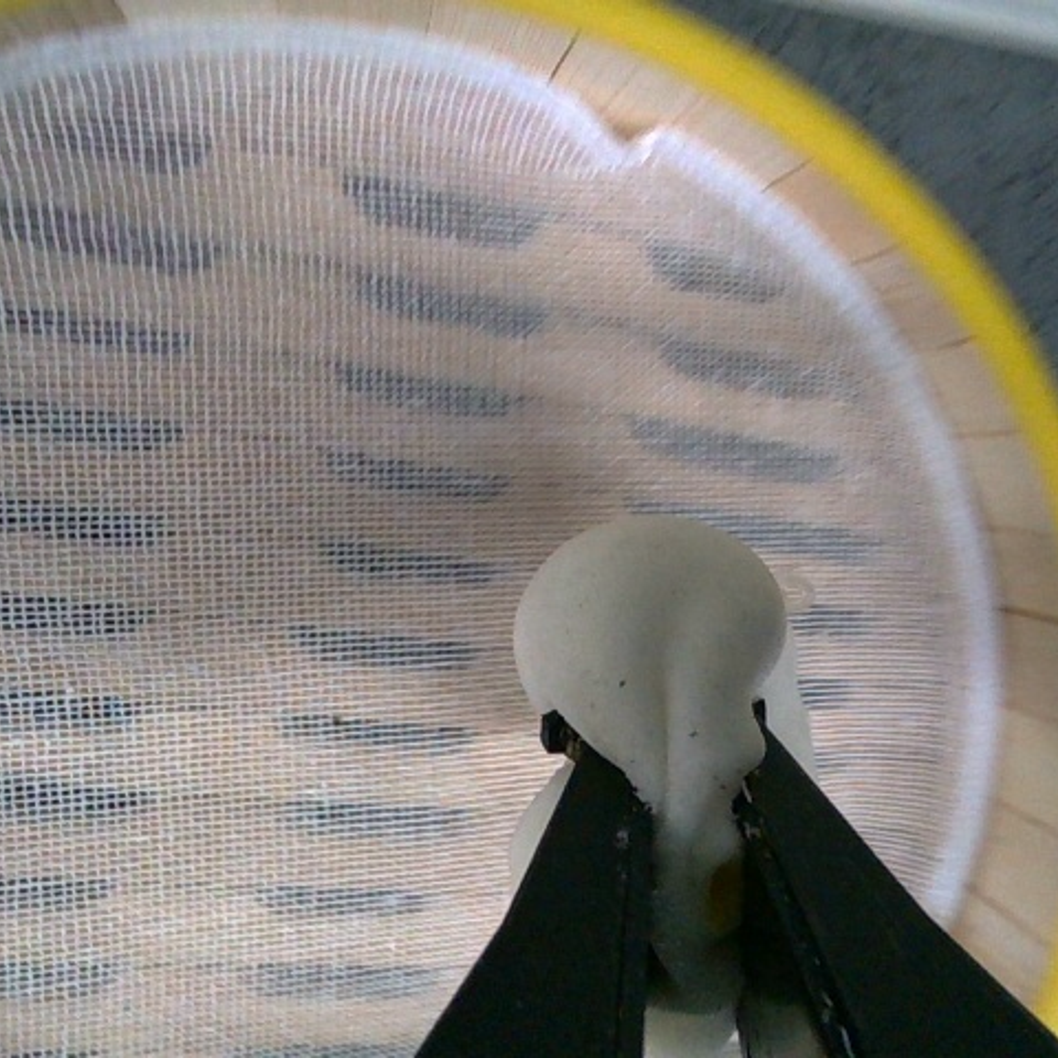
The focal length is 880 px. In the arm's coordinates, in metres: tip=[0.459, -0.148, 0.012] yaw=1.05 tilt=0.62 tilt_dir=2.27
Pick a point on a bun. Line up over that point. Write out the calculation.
Bun: pixel (649, 629)
Spot straight below the gripper: (670, 701)
Gap right in the image ≈ -0.009 m
Gap up in the image ≈ 0.009 m
Image right, in the arm's axes = (cos(yaw), sin(yaw)) = (cos(1.05), sin(1.05)) = (0.498, 0.867)
Image up, in the arm's axes = (-sin(yaw), cos(yaw)) = (-0.867, 0.498)
Move = gap right × image right + gap up × image up = -0.009 × (0.498, 0.867) + 0.009 × (-0.867, 0.498) = (-0.012, -0.003) m
Goal = tip + move = (0.459, -0.148) + (-0.012, -0.003) = (0.447, -0.151) m
Distance to move = √((-0.012)² + (-0.003)²) = 0.012 m
Lined up already (within 0.02 m)? 0.012 < 0.02, so yes
